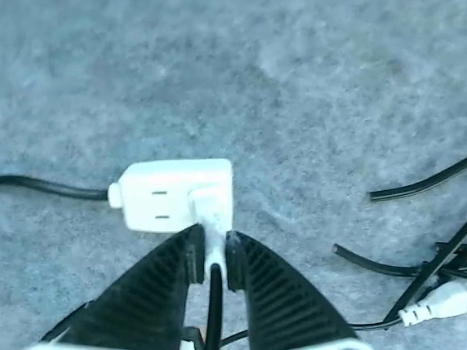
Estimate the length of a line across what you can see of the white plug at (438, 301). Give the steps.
True size ≈ 1.6 cm
Opposite edges: (436, 288), (441, 317)
Apparent size = √((441 − 436)² + (317 − 288)²) = 29 px
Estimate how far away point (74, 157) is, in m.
0.180
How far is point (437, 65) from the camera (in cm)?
15.8
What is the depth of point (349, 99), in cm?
16.5
